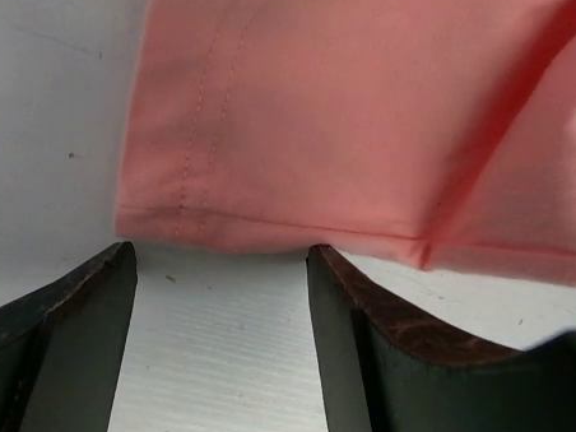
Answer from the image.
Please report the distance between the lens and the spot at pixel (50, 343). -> ~82 millimetres
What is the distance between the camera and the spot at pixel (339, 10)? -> ~123 millimetres
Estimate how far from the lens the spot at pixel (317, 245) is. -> ~144 millimetres
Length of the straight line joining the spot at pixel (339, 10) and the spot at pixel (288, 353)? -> ~110 millimetres
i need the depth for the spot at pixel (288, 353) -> ~173 millimetres
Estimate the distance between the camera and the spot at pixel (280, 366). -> ~175 millimetres
